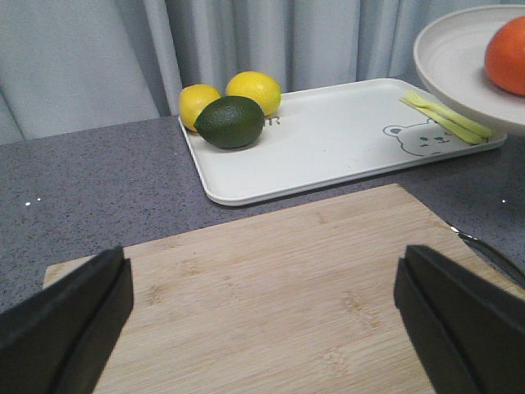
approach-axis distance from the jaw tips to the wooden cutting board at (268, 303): 14cm.
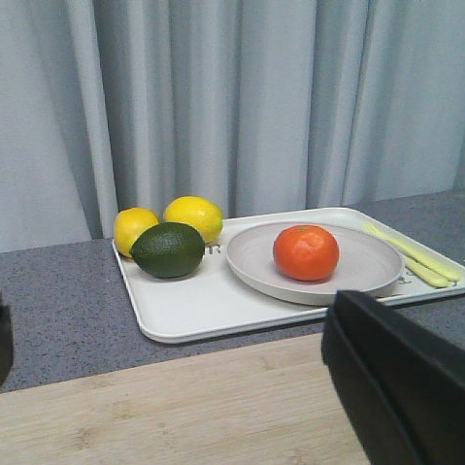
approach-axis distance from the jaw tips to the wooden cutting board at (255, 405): 18cm.
